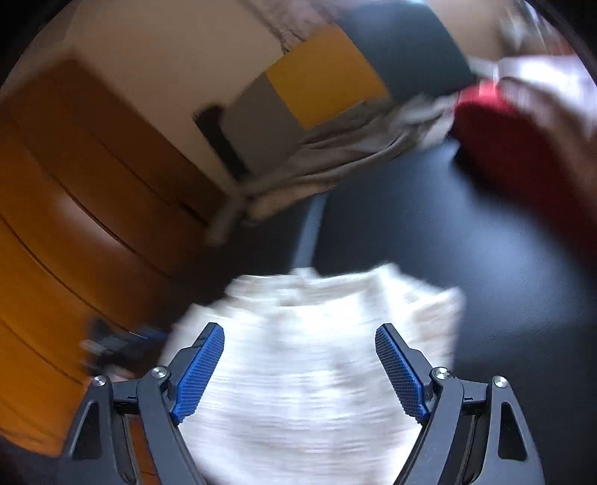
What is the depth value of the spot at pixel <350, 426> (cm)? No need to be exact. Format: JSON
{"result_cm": 15}
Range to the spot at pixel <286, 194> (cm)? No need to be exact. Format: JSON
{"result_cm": 88}
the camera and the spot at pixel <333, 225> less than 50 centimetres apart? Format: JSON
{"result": true}
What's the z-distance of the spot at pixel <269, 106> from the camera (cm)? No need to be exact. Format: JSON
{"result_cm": 85}
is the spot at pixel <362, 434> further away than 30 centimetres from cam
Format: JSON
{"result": false}
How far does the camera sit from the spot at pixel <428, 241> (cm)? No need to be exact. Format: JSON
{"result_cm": 24}
